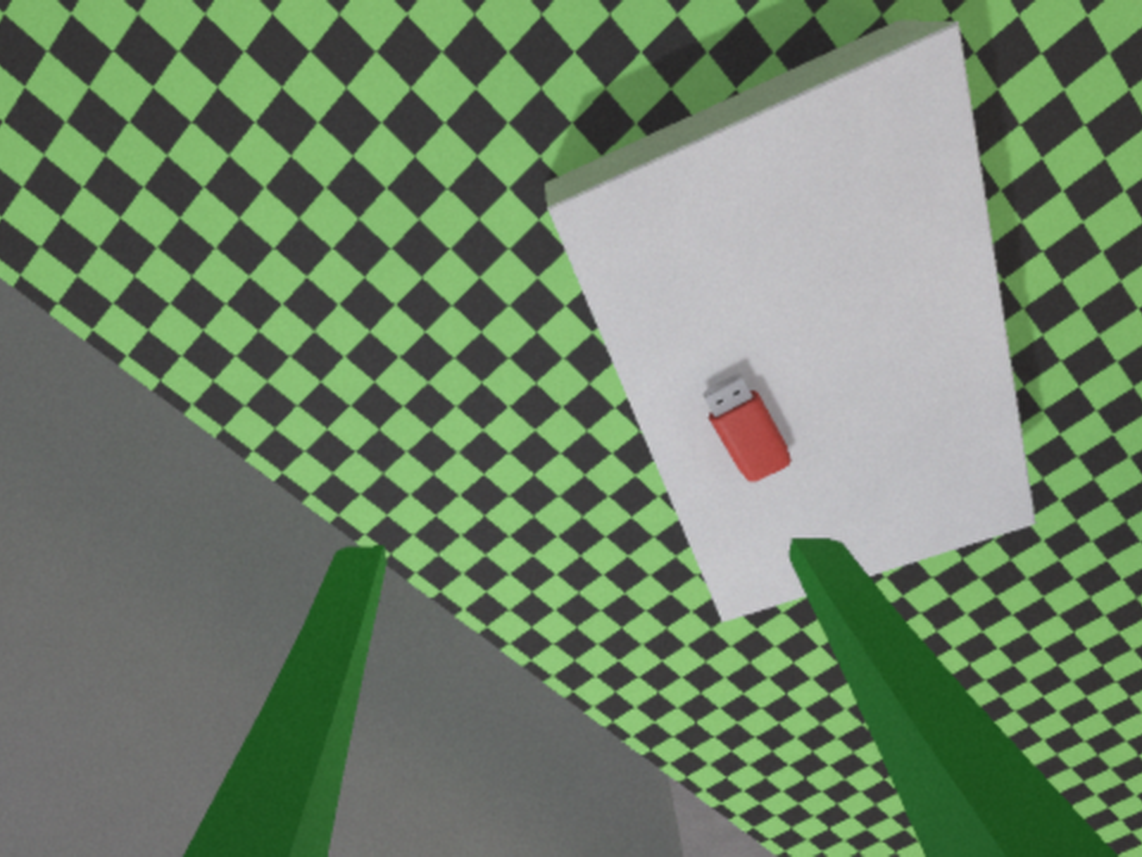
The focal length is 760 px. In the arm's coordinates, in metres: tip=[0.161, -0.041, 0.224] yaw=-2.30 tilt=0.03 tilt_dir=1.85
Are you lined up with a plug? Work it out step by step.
Plug: pixel (745, 429)
Where the gripper would land: (550, 237)
Gap right in the picture: about 0.065 m
Gap up in the picture: about -0.055 m
Picture right, in the arm's axes = (cos(yaw), sin(yaw)) = (cos(-2.30), sin(-2.30)) = (-0.666, -0.746)
Picture up, in the arm's axes = (-sin(yaw), cos(yaw)) = (0.746, -0.666)
Move = gap right * picture right + gap up * picture up = 0.065 * (-0.666, -0.746) + (-0.055) * (0.746, -0.666) = (-0.084, -0.012) m
New position = tip + move = (0.161, -0.041) + (-0.084, -0.012) = (0.077, -0.053) m
Distance to move = sqrt((-0.084)^2 + (-0.012)^2) = 0.085 m
Lined up (within 0.02 m)? 0.085 >= 0.02, so no
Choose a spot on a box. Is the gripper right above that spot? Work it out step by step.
Box: pixel (817, 310)
Where the gripper would land: (550, 237)
Gap right in the picture: about 0.085 m
Gap up in the picture: about -0.016 m
Picture right, in the arm's axes = (cos(yaw), sin(yaw)) = (cos(-2.30), sin(-2.30)) = (-0.666, -0.746)
Picture up, in the arm's axes = (-sin(yaw), cos(yaw)) = (0.746, -0.666)
Move = gap right * picture right + gap up * picture up = 0.085 * (-0.666, -0.746) + (-0.016) * (0.746, -0.666) = (-0.069, -0.053) m
New position = tip + move = (0.161, -0.041) + (-0.069, -0.053) = (0.092, -0.094) m
Distance to move = sqrt((-0.069)^2 + (-0.053)^2) = 0.087 m
Lined up (within 0.02 m)? 0.087 >= 0.02, so no
